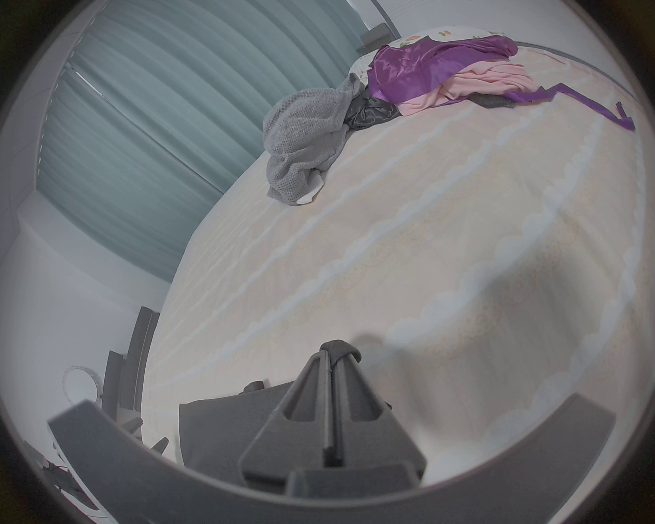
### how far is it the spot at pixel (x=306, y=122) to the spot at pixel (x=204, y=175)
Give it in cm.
145.4 centimeters

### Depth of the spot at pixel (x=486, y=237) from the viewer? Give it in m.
0.088 meters

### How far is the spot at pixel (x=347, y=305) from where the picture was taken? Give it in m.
0.128 meters

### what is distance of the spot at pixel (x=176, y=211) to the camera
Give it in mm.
1320 millimeters

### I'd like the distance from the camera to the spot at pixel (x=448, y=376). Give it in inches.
2.8 inches

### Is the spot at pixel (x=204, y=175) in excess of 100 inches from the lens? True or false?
False

